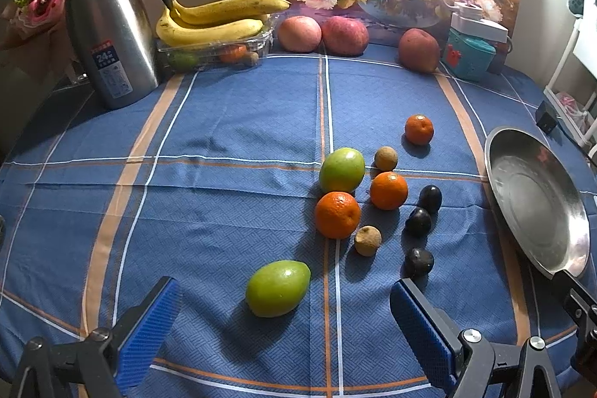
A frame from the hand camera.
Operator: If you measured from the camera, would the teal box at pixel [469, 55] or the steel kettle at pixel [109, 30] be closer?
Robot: Should be the steel kettle.
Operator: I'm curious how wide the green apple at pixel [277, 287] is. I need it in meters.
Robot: About 0.052 meters across.
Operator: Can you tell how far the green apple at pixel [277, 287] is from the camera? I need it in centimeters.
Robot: 17.9 centimeters, roughly.
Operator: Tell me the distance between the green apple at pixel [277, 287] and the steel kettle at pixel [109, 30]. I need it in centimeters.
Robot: I get 38.3 centimeters.
